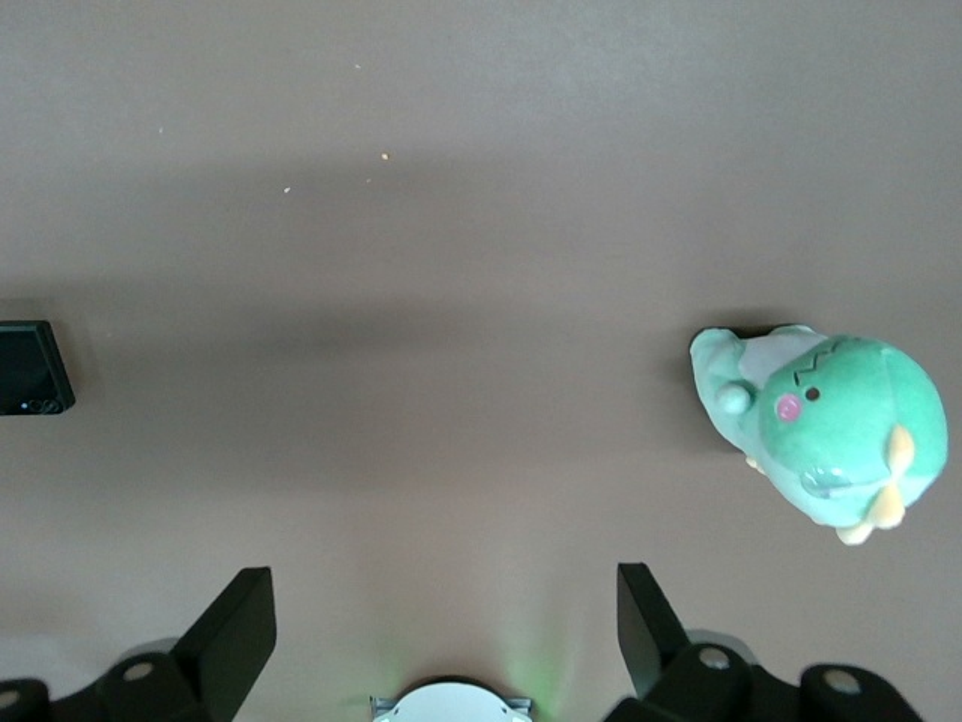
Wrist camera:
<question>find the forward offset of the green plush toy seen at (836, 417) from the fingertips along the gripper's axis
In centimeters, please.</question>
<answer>17.5cm</answer>
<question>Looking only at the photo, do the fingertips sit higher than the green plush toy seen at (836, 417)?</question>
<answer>no</answer>
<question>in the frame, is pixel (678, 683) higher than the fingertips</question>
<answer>no</answer>
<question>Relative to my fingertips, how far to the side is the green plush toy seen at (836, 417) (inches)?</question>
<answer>8.6in to the right</answer>
